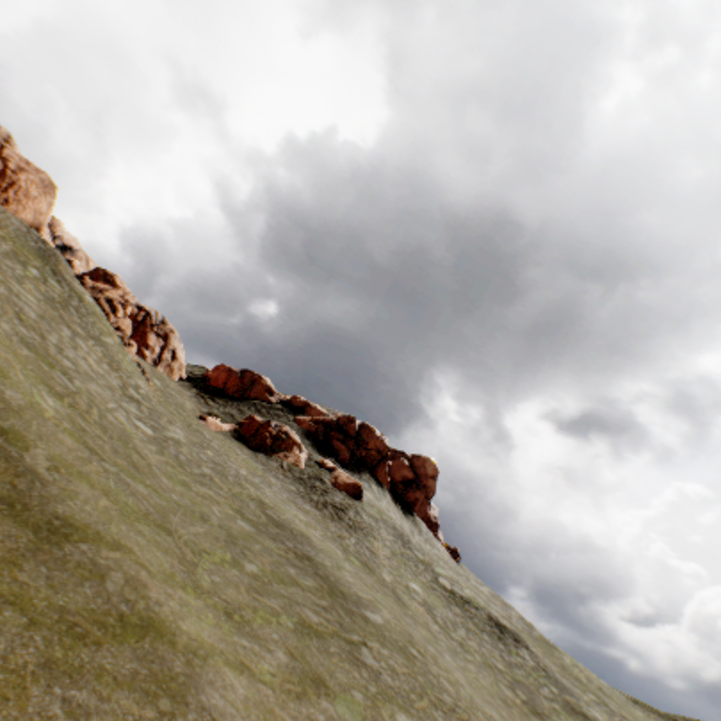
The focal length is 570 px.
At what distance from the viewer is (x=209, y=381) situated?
6123 centimetres

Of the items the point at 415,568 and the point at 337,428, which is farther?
the point at 337,428

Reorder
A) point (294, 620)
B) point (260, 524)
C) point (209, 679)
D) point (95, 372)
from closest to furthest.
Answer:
1. point (209, 679)
2. point (294, 620)
3. point (260, 524)
4. point (95, 372)

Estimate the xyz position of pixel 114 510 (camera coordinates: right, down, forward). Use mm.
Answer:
(-7322, 4528, 16739)

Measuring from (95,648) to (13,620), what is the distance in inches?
62.3

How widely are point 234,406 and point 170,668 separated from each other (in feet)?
147

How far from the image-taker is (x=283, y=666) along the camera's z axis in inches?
614

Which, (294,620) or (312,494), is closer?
(294,620)

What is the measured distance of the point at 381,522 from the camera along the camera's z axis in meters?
45.0

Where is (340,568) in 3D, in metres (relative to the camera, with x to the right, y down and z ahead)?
(-1.00, 10.65, 28.23)

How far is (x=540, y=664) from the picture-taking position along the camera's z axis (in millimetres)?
38501

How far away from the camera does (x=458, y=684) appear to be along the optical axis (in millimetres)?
22948

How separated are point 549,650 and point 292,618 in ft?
132

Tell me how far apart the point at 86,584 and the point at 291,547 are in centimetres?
1565

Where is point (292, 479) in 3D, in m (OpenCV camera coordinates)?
(-5.22, 9.37, 43.37)

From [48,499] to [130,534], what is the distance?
268 centimetres

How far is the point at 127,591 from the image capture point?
12942 mm

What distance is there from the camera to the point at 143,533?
55.6 feet

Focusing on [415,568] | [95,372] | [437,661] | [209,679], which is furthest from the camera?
[415,568]

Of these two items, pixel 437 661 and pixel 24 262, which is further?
pixel 24 262

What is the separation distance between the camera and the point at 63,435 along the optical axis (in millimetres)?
18443

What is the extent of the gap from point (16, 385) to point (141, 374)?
21.5 m

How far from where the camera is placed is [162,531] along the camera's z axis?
60.1ft
